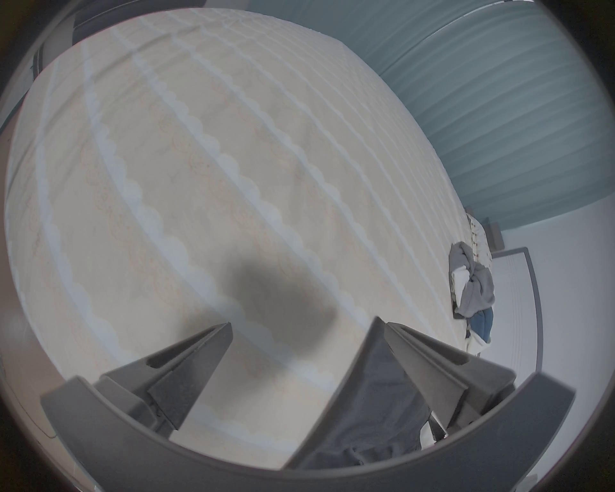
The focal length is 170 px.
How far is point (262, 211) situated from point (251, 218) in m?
0.01

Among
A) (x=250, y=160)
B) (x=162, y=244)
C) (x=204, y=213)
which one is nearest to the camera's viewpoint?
(x=162, y=244)

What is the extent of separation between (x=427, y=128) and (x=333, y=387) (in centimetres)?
157.4

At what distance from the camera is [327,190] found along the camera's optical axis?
7.05 inches

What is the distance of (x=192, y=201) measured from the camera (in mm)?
107

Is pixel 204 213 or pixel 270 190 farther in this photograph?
pixel 270 190

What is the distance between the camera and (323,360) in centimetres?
13.5

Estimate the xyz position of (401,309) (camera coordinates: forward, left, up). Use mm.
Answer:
(213, -137, -91)

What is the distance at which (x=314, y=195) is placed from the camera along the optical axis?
0.553ft

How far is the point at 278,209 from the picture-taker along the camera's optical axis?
14.4 centimetres

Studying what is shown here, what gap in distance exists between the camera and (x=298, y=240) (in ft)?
0.48

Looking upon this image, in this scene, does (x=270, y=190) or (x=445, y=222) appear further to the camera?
(x=445, y=222)

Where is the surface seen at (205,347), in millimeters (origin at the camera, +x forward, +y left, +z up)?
(62, 46, -46)

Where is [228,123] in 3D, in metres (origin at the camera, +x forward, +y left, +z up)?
(0.132, 0.078, 0.122)

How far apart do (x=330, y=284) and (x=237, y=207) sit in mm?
107

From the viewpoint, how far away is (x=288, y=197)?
0.495ft

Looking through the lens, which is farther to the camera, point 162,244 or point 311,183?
point 311,183

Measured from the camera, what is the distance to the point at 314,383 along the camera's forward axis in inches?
4.88

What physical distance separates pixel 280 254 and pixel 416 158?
0.55 m

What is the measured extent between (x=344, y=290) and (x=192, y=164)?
18.0cm

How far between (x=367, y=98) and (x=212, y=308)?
0.58 meters

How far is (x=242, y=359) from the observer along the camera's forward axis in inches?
3.98

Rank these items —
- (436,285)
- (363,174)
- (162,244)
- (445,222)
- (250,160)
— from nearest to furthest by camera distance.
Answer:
(162,244)
(250,160)
(363,174)
(436,285)
(445,222)
